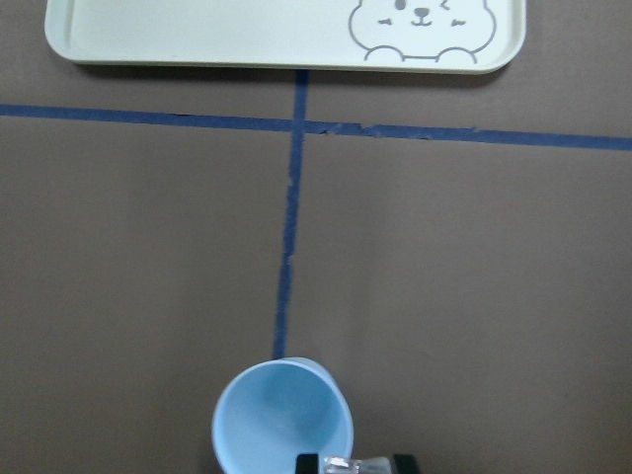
Seen from the camera, the point at (x=320, y=193) lies at a depth of three hundred forty-nine millimetres.
Seen from the camera, the point at (x=79, y=20) lies at a depth of three hundred eighty-one millimetres.
Seen from the camera, the point at (x=31, y=158) lies at a depth of three hundred seventy-one millimetres.
Seen from the camera, the point at (x=383, y=237) lies at a depth of three hundred forty-one millimetres.
Seen from the camera, the point at (x=35, y=98) lies at a depth of three hundred seventy-seven millimetres.
Seen from the camera, the point at (x=242, y=231) lies at a depth of three hundred fifty-one millimetres.
